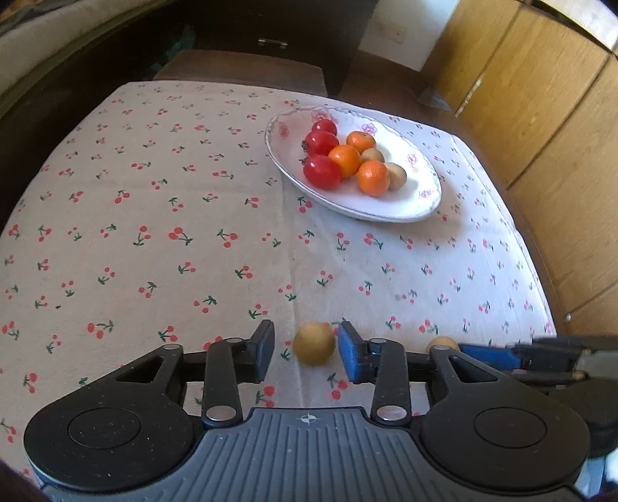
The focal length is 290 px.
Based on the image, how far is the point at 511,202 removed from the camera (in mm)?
699

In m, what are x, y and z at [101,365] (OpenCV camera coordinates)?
(-0.127, 0.063, 0.136)

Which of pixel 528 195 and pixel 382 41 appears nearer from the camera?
pixel 528 195

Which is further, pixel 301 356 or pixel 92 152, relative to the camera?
pixel 92 152

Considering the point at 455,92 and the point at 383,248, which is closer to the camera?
the point at 383,248

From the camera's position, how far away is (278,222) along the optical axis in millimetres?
235

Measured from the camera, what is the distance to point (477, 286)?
257 mm

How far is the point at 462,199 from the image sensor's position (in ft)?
1.091

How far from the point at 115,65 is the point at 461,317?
24.49 inches

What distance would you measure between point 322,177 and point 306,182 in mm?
17

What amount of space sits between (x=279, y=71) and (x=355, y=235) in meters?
0.356

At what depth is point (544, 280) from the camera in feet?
1.885

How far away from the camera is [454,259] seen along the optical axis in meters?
0.268

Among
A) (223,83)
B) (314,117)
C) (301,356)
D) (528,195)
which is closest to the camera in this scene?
(301,356)

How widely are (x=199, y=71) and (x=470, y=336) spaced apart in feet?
1.646

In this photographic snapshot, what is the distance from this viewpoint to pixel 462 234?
0.961 ft

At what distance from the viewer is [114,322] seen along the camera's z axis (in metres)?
0.153

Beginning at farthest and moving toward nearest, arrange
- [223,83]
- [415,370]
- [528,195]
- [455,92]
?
[455,92], [528,195], [223,83], [415,370]

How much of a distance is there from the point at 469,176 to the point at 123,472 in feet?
1.533

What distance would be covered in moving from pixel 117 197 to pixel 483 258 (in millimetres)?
368

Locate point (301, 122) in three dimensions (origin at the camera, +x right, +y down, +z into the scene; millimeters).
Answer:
(-8, -154, 294)

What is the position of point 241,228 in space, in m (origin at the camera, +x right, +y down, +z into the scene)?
(-0.052, -0.026, 0.221)

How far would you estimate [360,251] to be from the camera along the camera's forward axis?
0.791 feet
